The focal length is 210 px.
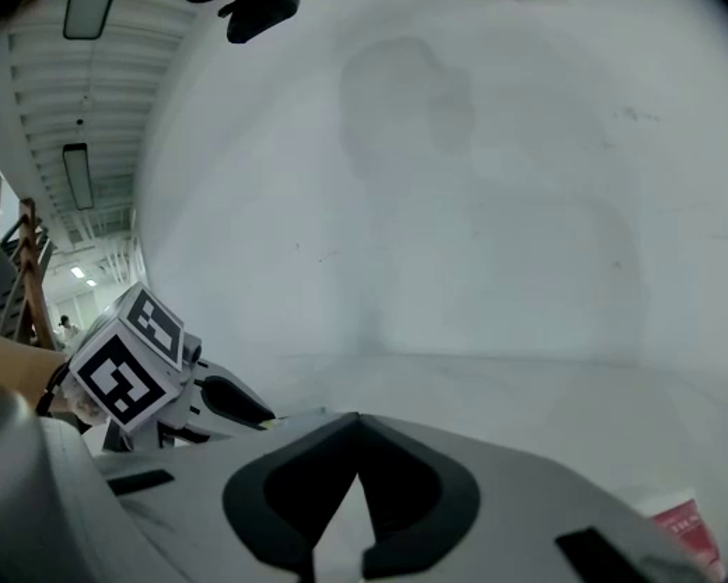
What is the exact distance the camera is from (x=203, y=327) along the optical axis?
2.599ft

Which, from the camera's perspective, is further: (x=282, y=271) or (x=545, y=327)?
(x=282, y=271)

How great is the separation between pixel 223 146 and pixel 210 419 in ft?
2.203

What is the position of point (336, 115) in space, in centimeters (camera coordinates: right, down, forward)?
(-4.4, -29.1, 29.3)

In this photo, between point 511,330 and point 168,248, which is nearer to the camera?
point 511,330

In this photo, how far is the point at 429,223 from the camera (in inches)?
10.66

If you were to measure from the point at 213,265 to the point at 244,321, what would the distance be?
23.6 centimetres

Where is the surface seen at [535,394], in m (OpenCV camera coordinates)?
(0.183, 0.106, 0.172)

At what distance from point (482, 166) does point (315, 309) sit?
355 millimetres

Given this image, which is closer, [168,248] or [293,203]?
[293,203]

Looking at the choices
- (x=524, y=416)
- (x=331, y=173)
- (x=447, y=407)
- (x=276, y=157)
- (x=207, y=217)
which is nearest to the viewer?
(x=524, y=416)

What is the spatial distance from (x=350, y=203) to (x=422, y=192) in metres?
0.114

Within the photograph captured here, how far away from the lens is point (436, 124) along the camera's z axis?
0.758ft

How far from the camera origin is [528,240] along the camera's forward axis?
212mm

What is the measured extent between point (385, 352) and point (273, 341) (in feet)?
1.031

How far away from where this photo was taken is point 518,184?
0.204m

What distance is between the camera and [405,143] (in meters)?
0.259

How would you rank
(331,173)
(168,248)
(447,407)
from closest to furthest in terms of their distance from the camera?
(447,407)
(331,173)
(168,248)

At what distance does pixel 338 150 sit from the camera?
0.310 m

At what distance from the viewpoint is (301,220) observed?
381mm

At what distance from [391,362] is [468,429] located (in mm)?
158

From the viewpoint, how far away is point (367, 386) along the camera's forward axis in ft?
0.865

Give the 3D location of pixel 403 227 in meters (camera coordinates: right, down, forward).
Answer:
(0.056, -0.090, 0.290)
